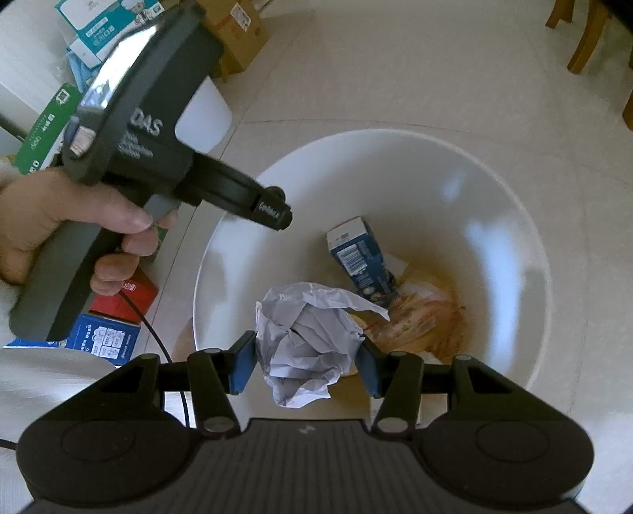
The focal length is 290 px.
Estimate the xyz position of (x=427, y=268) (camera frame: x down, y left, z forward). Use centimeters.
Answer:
(-0.3, -14.1, 32.8)

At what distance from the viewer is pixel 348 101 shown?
21.36 inches

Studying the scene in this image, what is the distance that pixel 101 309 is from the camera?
44.9 centimetres

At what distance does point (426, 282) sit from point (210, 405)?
306mm

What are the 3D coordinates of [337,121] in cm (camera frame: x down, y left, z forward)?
(-30.1, -5.7, 53.1)

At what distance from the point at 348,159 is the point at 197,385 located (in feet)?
0.744

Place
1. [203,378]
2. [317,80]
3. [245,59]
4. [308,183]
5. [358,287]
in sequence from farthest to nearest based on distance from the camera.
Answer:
[245,59] → [317,80] → [358,287] → [308,183] → [203,378]

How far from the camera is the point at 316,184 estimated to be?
0.869ft

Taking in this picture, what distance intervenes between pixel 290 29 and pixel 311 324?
106.3 cm

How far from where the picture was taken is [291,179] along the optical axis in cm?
25.3

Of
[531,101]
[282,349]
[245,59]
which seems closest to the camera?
[282,349]

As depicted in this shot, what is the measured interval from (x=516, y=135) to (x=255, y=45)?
0.803 metres

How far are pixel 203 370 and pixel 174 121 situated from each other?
104mm

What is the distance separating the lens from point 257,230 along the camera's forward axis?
0.256 meters

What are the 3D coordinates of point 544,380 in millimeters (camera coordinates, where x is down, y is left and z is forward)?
(151, -326, 281)

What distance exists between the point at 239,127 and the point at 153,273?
1.265ft

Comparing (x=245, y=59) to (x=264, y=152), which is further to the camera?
(x=245, y=59)

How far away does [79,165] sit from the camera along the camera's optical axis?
79 millimetres

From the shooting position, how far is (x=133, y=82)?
7.3cm

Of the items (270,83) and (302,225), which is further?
(270,83)

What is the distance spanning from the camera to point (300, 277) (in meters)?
0.341

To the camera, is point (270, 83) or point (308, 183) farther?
point (270, 83)

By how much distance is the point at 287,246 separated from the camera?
0.982 ft
